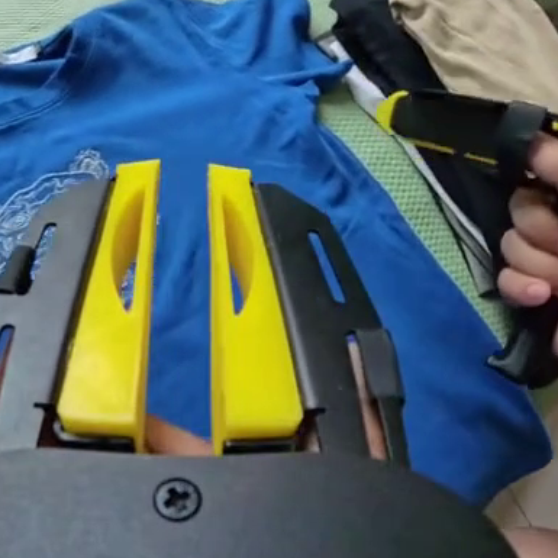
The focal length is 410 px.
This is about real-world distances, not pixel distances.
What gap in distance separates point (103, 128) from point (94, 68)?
0.079 metres

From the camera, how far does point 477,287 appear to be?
43.9 cm

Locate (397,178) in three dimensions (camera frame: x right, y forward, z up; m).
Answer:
(0.140, 0.456, 0.110)

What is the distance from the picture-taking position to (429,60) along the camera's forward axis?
1.311 feet

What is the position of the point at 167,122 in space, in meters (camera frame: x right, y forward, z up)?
(-0.110, 0.377, 0.158)

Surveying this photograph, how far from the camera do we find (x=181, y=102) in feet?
1.278

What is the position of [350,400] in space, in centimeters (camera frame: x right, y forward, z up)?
(1.4, 7.8, -2.3)

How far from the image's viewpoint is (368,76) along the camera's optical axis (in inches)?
18.34

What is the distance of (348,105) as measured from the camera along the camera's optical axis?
47.6 cm

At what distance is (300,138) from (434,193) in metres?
0.180

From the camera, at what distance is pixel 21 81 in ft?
1.078

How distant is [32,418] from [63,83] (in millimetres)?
403

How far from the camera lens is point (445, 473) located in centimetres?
35.6

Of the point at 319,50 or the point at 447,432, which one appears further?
the point at 319,50

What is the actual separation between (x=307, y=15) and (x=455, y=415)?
0.517 meters

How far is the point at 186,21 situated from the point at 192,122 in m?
0.170

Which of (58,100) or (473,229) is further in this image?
(473,229)

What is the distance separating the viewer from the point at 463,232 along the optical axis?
44.9cm

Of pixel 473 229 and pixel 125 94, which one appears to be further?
pixel 473 229

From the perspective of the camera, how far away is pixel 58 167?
32.0 centimetres

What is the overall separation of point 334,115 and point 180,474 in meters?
0.469
